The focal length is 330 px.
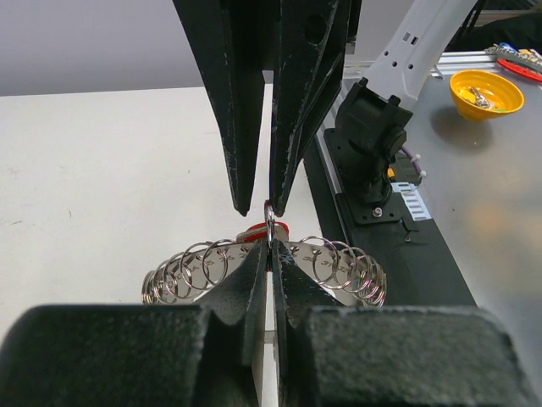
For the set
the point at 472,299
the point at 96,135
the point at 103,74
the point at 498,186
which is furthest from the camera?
the point at 103,74

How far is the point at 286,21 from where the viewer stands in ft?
0.371

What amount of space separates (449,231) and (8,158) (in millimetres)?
679

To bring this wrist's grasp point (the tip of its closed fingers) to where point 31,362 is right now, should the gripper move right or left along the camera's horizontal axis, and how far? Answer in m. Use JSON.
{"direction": "left", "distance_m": 0.021}

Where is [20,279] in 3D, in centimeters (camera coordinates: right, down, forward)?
(-31.0, 8.6, 40.3)

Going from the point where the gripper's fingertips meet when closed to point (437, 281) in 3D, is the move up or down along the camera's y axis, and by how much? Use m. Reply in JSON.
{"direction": "down", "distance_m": 0.075}

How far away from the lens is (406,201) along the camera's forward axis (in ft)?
1.625

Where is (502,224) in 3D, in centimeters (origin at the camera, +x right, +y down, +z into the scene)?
(33.4, 2.2, 47.9)

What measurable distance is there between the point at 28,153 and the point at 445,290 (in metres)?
0.647

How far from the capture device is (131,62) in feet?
2.138

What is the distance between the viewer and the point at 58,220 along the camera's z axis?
45.4 cm

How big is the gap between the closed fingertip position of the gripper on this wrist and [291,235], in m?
0.308

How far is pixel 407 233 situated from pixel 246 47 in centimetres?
39.3

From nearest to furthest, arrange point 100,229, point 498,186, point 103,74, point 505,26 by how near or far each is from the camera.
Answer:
point 100,229
point 498,186
point 103,74
point 505,26

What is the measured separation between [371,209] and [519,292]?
21.1cm

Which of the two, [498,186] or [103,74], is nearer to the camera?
[498,186]

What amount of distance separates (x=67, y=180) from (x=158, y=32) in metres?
0.325

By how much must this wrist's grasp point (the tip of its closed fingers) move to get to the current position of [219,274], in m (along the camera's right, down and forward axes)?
(-0.026, 0.016, 0.020)

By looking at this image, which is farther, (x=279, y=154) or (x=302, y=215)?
(x=302, y=215)

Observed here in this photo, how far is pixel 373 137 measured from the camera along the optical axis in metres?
0.409

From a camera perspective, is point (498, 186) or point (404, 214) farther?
point (498, 186)

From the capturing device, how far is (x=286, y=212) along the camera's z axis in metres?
0.479

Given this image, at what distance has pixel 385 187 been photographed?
49.1 cm

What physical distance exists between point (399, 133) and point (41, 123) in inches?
23.00

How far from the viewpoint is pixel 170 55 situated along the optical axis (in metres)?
0.654

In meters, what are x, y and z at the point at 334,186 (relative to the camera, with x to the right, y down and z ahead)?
(0.094, -0.034, 0.506)

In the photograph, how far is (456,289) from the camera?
41.3 centimetres
